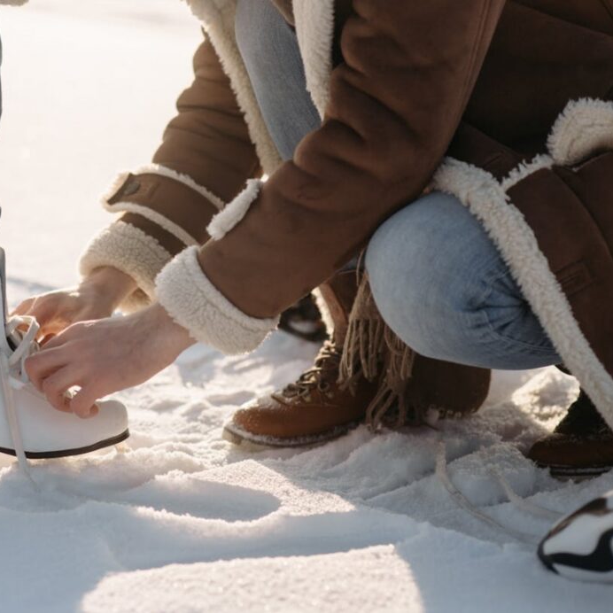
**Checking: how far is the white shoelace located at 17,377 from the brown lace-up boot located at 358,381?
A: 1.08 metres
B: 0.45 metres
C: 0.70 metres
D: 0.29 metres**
B: 0.45 metres

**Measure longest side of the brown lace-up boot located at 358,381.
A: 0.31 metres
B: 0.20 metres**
A: 0.31 metres

